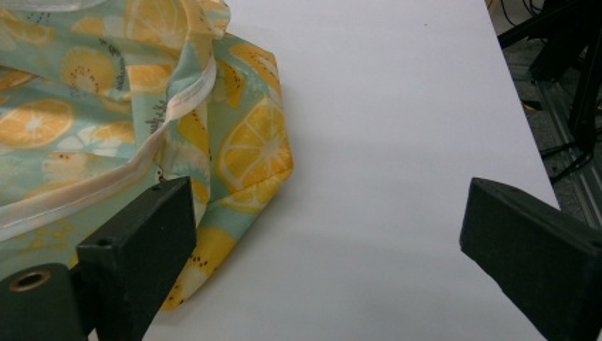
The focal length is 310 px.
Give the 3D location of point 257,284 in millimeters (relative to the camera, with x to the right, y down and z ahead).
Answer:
(-19, 52, 140)

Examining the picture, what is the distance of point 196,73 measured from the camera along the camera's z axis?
11.5cm

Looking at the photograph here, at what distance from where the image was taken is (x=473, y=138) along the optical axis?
7.43 inches

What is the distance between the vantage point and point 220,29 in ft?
0.45

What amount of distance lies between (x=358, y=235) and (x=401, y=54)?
0.516 feet

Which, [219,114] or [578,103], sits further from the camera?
[578,103]

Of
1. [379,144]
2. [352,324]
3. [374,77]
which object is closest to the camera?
[352,324]

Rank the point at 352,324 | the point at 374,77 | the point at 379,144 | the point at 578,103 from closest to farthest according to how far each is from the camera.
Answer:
the point at 352,324
the point at 379,144
the point at 374,77
the point at 578,103

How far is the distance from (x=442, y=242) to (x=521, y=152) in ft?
0.27

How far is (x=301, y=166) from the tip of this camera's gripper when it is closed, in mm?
67

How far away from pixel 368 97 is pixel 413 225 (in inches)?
3.78

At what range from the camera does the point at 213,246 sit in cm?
13.3

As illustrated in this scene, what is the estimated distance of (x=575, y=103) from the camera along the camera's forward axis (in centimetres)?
102.9

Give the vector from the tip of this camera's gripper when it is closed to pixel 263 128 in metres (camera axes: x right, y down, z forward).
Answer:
(-0.026, -0.028, 0.030)

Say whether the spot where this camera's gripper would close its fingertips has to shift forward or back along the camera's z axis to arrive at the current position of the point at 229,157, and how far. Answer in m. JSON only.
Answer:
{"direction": "forward", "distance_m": 0.026}

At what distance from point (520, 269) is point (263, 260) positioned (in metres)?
0.10

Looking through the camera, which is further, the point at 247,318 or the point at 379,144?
the point at 379,144

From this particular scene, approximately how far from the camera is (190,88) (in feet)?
0.36

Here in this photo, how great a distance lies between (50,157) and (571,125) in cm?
137.8

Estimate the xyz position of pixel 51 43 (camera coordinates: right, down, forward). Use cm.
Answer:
(-15.0, -7.7, 18.5)

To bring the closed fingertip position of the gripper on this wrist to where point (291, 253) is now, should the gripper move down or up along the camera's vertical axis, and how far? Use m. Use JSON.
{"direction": "down", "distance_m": 0.031}

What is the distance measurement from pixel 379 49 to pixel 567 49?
126.4cm

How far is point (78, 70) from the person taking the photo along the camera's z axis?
19.0 cm

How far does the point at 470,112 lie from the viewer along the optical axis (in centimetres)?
20.1

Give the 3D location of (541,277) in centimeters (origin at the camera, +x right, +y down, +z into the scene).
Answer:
(5.4, 2.4, 6.8)

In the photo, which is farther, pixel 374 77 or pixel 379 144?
pixel 374 77

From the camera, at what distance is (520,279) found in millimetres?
73
